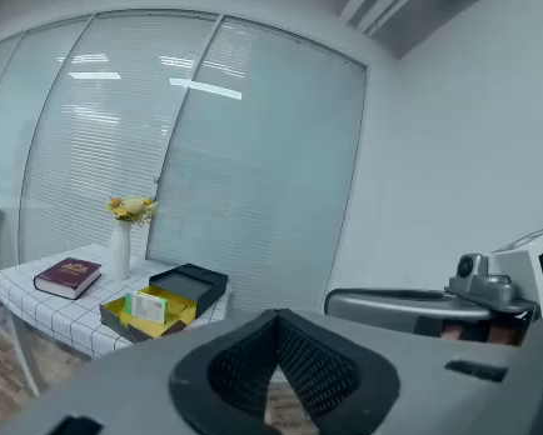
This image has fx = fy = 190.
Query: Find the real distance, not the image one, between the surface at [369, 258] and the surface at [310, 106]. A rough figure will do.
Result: around 102 centimeters
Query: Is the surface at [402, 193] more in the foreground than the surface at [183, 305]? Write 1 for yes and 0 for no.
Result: 0
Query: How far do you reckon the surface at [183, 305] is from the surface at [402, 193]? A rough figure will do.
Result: around 126 centimeters
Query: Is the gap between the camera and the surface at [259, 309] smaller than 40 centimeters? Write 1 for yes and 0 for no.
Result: 0
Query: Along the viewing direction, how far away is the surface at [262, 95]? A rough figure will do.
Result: around 101 centimeters
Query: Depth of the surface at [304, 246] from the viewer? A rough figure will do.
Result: around 108 centimeters
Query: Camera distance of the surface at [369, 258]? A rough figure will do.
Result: around 111 centimeters
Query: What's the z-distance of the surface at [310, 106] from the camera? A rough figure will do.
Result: around 106 centimeters
